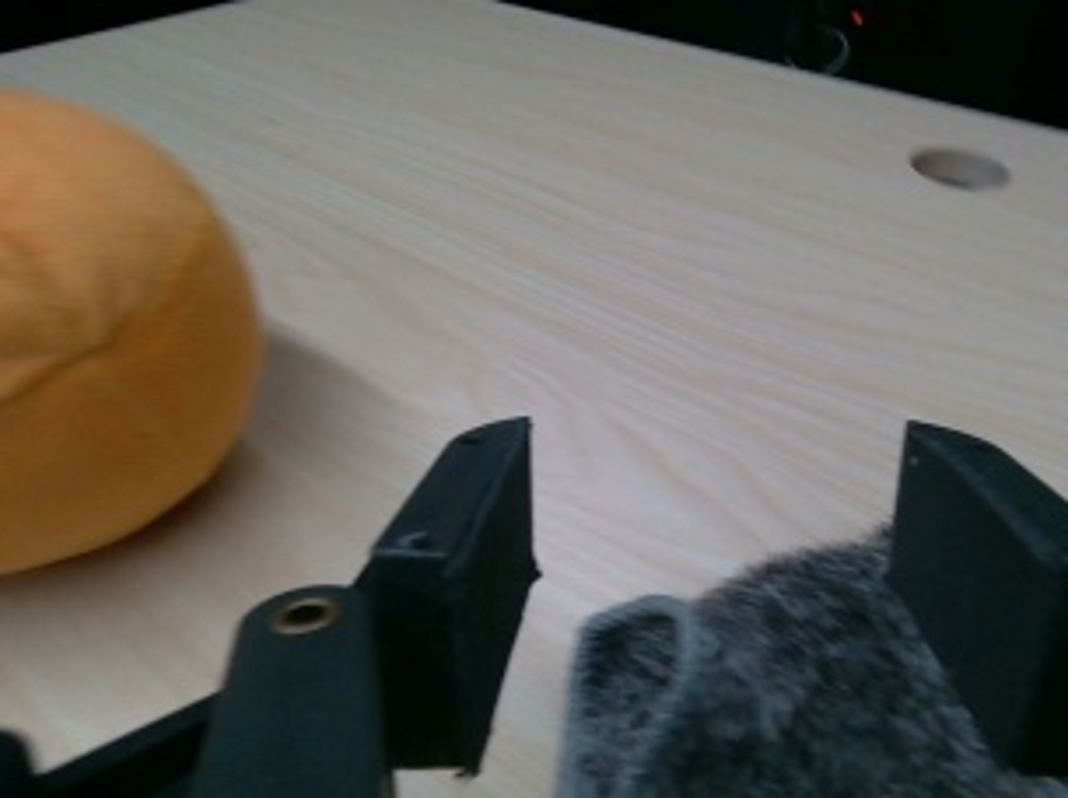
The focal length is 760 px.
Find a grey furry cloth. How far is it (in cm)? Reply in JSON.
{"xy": [772, 722], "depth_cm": 14.1}
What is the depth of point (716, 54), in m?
0.52
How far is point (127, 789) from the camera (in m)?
0.06
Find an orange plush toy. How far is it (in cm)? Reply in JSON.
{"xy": [82, 320], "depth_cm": 15.3}
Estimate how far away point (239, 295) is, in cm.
19.2
